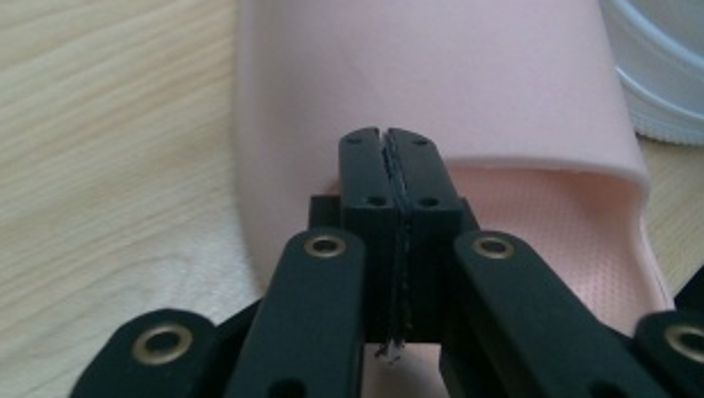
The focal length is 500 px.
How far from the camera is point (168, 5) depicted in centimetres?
19.5

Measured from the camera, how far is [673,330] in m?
0.062

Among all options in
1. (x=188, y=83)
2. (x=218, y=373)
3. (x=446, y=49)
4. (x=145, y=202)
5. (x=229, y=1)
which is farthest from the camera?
(x=229, y=1)

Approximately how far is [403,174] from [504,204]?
61 mm

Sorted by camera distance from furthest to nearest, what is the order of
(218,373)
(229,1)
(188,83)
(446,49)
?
(229,1), (188,83), (446,49), (218,373)

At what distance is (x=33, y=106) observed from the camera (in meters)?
0.165

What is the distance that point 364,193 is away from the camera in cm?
8.8

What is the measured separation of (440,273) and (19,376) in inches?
4.44

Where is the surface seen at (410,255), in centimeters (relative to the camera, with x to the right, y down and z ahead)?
(1.0, 0.9, 8.5)

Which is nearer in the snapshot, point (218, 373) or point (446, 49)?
point (218, 373)

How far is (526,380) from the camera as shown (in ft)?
0.183

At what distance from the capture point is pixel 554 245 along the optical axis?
13.9cm

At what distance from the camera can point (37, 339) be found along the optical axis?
131 millimetres

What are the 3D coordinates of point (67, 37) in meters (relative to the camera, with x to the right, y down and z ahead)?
(-0.106, -0.060, 0.181)

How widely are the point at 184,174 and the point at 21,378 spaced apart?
0.070 metres

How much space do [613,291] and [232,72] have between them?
0.145 m

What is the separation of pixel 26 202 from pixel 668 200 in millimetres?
218

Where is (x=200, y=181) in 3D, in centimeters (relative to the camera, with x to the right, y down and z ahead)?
(-4.9, -0.6, 16.0)

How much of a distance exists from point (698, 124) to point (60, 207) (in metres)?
0.217

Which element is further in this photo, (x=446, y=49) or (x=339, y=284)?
(x=446, y=49)

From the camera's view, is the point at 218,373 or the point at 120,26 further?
the point at 120,26

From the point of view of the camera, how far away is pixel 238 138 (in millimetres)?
166

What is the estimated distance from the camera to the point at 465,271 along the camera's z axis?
0.239 feet
